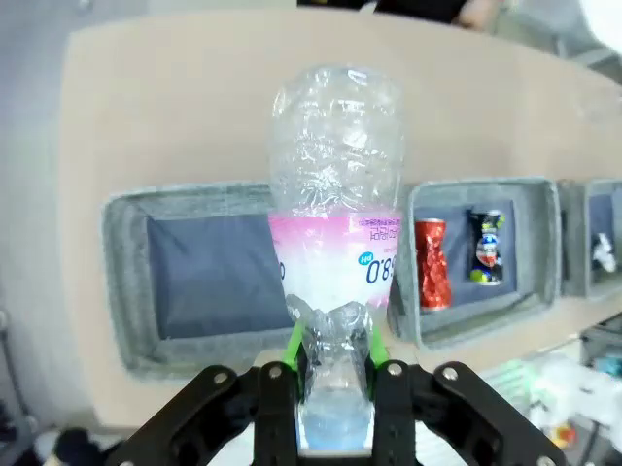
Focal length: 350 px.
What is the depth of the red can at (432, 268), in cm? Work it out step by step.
Real span ≈ 12.2 cm
Opposite edges: (429, 218), (436, 309)
Apparent span = √((436 - 429)² + (309 - 218)²) = 91 px
Distance from the camera = focal length · real span / apparent span = 350 · 12.2 / 91 = 46.9 cm
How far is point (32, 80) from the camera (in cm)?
106.5
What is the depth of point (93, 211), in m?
0.407
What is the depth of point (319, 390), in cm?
12.3
